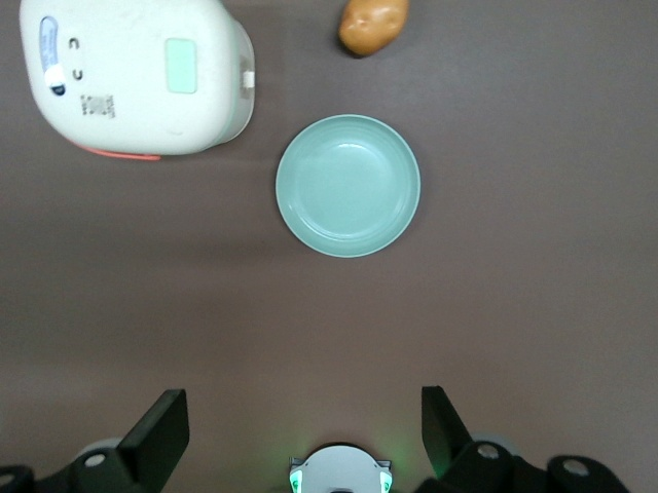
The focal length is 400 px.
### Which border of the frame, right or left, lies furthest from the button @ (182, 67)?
right

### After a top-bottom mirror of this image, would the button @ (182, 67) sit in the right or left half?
left

